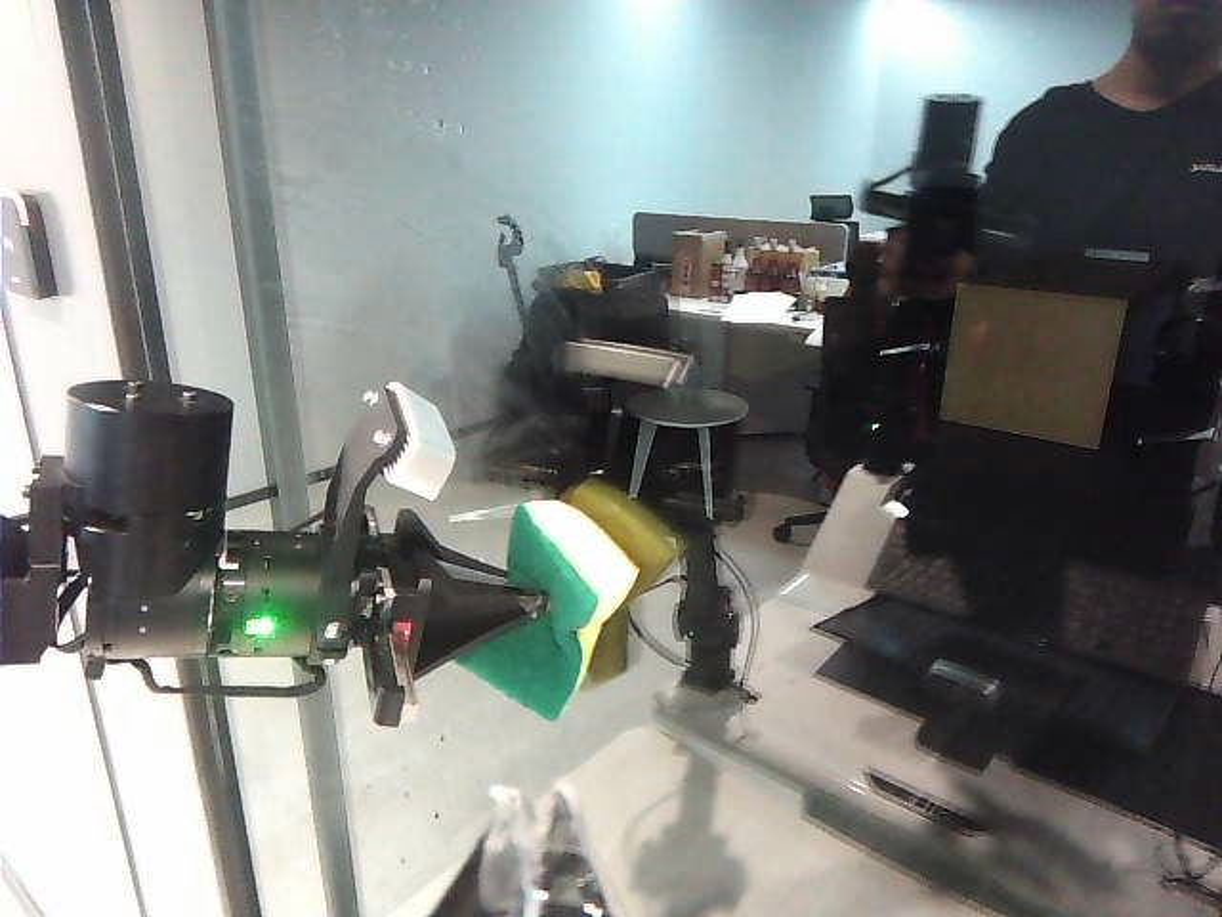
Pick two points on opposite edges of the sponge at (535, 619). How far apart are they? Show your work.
True span ≈ 10.3 cm
Edge pixels: (499, 689), (589, 519)
Apparent span = √((589 - 499)² + (689 - 519)²) = 192 px
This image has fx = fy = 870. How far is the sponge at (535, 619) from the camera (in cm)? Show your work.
Distance from the camera = focal length · true span / apparent span = 870 · 10.3 / 192 = 46.7 cm
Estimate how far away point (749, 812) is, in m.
1.002
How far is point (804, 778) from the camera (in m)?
1.023
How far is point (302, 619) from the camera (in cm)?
38.3
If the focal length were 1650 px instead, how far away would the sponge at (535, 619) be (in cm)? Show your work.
Distance from the camera = focal length · true span / apparent span = 1650 · 10.3 / 192 = 88.5 cm
